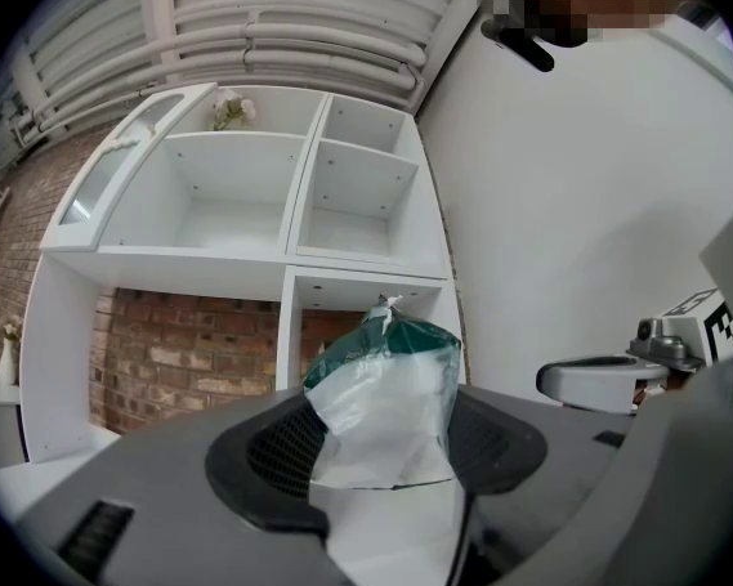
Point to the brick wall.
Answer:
[174,350]

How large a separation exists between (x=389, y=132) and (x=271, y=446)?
2.862 ft

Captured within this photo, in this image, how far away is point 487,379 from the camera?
0.596 meters

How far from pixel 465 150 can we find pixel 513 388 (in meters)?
1.021

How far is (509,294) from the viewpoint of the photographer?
1.782ft

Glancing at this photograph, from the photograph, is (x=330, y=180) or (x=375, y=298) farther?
(x=330, y=180)

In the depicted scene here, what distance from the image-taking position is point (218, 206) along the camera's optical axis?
526mm

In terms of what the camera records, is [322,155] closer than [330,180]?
Yes

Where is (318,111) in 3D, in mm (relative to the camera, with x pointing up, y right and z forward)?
(513, -144, 421)

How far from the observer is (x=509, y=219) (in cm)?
54.0

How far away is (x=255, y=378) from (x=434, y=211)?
637 millimetres

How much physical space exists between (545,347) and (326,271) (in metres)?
0.606

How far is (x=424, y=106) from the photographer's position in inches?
41.61

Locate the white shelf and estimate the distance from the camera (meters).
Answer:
(294,183), 0.329 meters

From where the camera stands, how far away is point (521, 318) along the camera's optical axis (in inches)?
19.65

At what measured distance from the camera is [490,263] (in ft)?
2.053

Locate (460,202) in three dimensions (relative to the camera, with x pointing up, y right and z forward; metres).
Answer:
(0.412, 0.426, 0.775)

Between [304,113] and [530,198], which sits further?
[304,113]

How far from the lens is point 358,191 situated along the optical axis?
0.545 m
